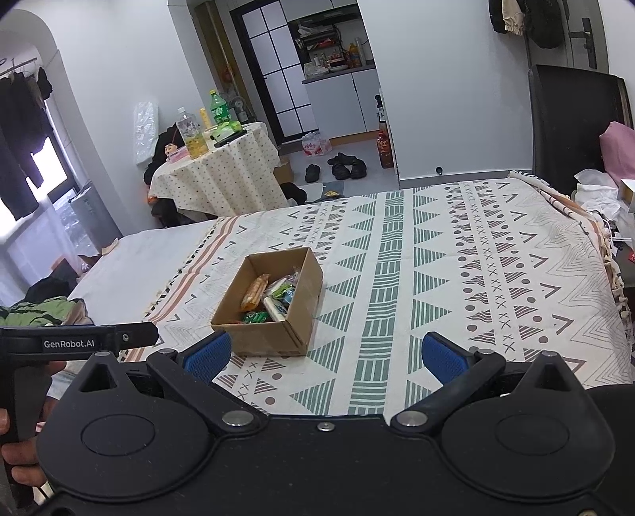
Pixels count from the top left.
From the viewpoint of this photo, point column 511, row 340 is 394mm away.
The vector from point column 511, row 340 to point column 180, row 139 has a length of 1678mm.
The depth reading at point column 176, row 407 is 55mm.
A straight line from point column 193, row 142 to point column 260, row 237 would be 538mm long.
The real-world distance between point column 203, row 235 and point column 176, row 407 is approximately 1070mm.
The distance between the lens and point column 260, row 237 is 917mm.
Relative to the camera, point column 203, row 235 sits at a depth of 1032mm.
